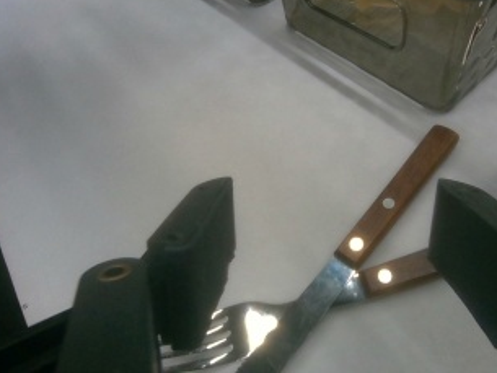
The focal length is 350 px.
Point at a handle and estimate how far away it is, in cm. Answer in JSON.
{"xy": [360, 243], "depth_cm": 16.9}
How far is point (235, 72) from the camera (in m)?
0.260
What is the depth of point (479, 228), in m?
0.077
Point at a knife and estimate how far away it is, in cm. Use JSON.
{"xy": [305, 311], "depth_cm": 15.9}
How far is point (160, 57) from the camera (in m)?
0.281
